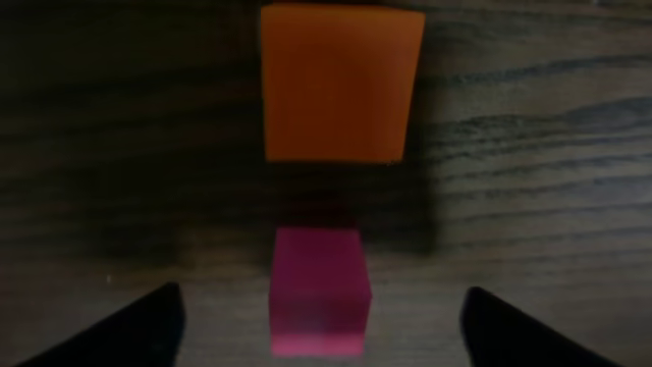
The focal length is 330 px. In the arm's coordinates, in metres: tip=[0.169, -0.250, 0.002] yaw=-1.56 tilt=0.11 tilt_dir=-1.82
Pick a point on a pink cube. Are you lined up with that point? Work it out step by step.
Pink cube: pixel (319, 291)
Spot straight below the gripper: (319, 306)
Error right in the picture ≈ 0.000 m
Error up in the picture ≈ 0.015 m
Picture right, in the arm's axes = (cos(yaw), sin(yaw)) = (cos(-1.56), sin(-1.56)) = (0.011, -1.000)
Picture up, in the arm's axes = (-sin(yaw), cos(yaw)) = (1.000, 0.011)
Move = error right × picture right + error up × picture up = 0.000 × (0.011, -1.000) + 0.015 × (1.000, 0.011) = (0.015, 0.000) m
New position = tip + move = (0.169, -0.250) + (0.015, 0.000) = (0.184, -0.250) m
Length of the move = √(0.015² + 0.000²) = 0.015 m
Lined up (within 0.02 m)? 0.015 < 0.02, so yes
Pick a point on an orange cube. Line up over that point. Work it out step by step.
Orange cube: pixel (341, 83)
Spot straight below the gripper: (319, 306)
Error right in the picture ≈ 0.005 m
Error up in the picture ≈ 0.065 m
Picture right, in the arm's axes = (cos(yaw), sin(yaw)) = (cos(-1.56), sin(-1.56)) = (0.011, -1.000)
Picture up, in the arm's axes = (-sin(yaw), cos(yaw)) = (1.000, 0.011)
Move = error right × picture right + error up × picture up = 0.005 × (0.011, -1.000) + 0.065 × (1.000, 0.011) = (0.065, -0.004) m
New position = tip + move = (0.169, -0.250) + (0.065, -0.004) = (0.234, -0.254) m
Length of the move = √(0.065² + (-0.004)²) = 0.065 m
Already lined up (within 0.02 m)? 0.065 ≥ 0.02, so no
